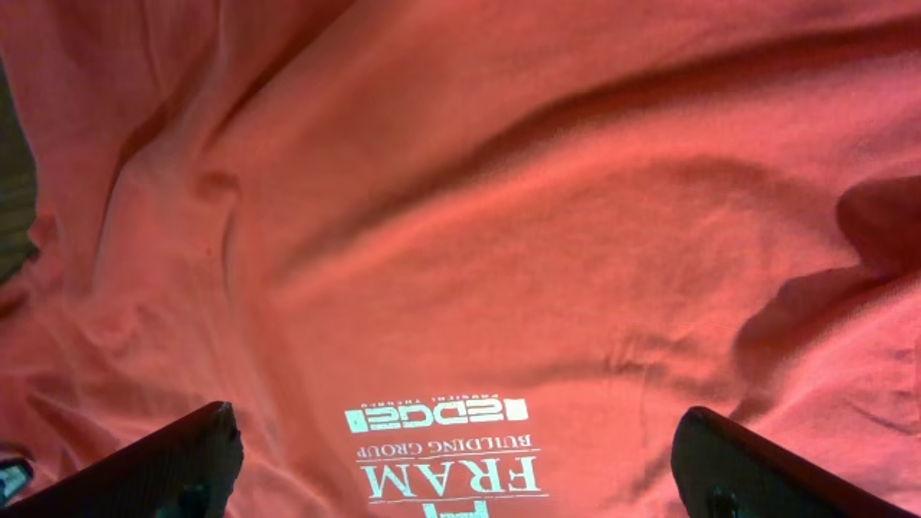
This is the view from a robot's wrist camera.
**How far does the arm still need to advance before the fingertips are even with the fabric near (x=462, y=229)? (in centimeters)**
around 12.5 centimeters

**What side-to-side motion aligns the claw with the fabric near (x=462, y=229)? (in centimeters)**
right by 0.2 centimeters

